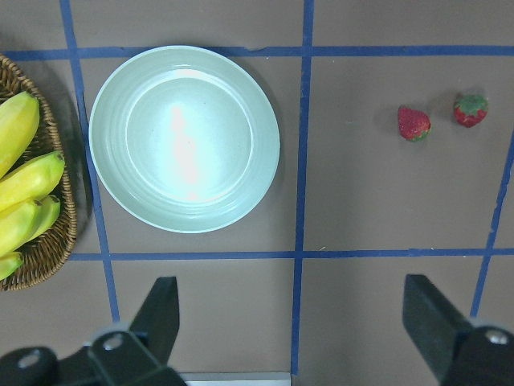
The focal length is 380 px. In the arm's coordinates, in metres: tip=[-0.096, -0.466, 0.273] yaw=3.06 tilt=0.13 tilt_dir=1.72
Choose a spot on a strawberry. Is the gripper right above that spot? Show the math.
Strawberry: pixel (413, 121)
Spot straight below the gripper: (271, 148)
Gap right in the picture: about 0.146 m
Gap up in the picture: about 0.027 m
Picture right, in the arm's axes = (cos(yaw), sin(yaw)) = (cos(3.06), sin(3.06)) = (-0.997, 0.082)
Picture up, in the arm's axes = (-sin(yaw), cos(yaw)) = (-0.082, -0.997)
Move = gap right * picture right + gap up * picture up = 0.146 * (-0.997, 0.082) + 0.027 * (-0.082, -0.997) = (-0.148, -0.015) m
Target = tip + move = (-0.096, -0.466) + (-0.148, -0.015) = (-0.244, -0.481) m
Distance to move = sqrt((-0.148)^2 + (-0.015)^2) = 0.149 m
Lined up (within 0.02 m)? 0.149 >= 0.02, so no
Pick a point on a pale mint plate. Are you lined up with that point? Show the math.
Pale mint plate: pixel (185, 141)
Spot straight below the gripper: (271, 148)
Gap right in the picture: about -0.094 m
Gap up in the picture: about 0.008 m
Picture right, in the arm's axes = (cos(yaw), sin(yaw)) = (cos(3.06), sin(3.06)) = (-0.997, 0.082)
Picture up, in the arm's axes = (-sin(yaw), cos(yaw)) = (-0.082, -0.997)
Move = gap right * picture right + gap up * picture up = -0.094 * (-0.997, 0.082) + 0.008 * (-0.082, -0.997) = (0.093, -0.016) m
Target = tip + move = (-0.096, -0.466) + (0.093, -0.016) = (-0.003, -0.482) m
Distance to move = sqrt(0.093^2 + (-0.016)^2) = 0.094 m
Lined up (within 0.02 m)? 0.094 >= 0.02, so no
